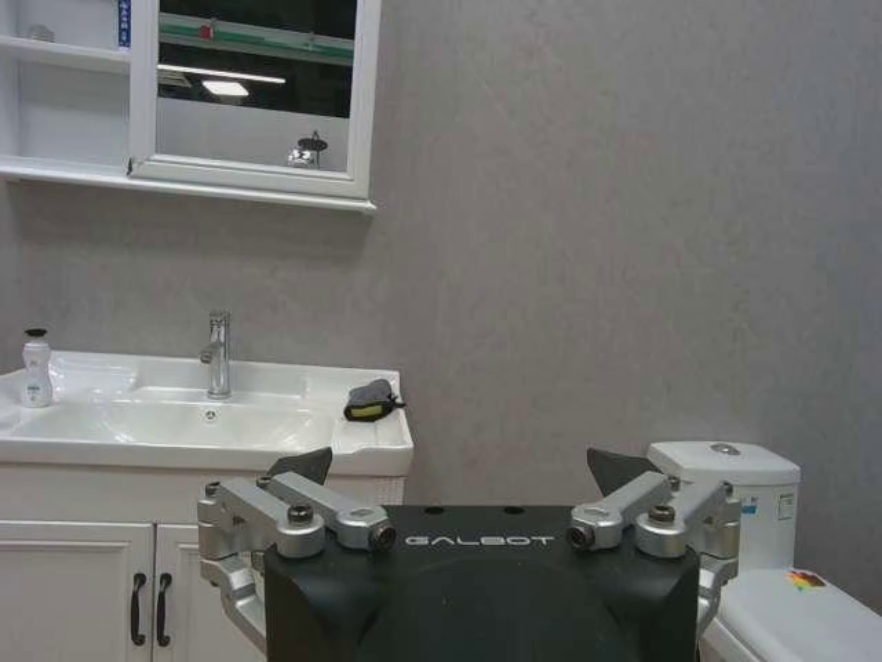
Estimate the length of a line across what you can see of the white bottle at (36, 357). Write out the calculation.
Physical span ≈ 14.1 cm
Edges: (36, 328), (36, 407)
Span in pixels = 407 − 328 = 79 px
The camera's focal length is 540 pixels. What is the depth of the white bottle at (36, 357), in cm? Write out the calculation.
Depth = focal length × physical span / span in pixels = 540 × 14.1 / 79 = 96.4 cm
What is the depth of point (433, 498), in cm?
127.9
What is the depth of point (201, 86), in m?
1.03
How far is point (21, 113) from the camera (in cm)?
105.1
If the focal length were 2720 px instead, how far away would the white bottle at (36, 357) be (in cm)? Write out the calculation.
Depth = focal length × physical span / span in pixels = 2720 × 14.1 / 79 = 485.5 cm
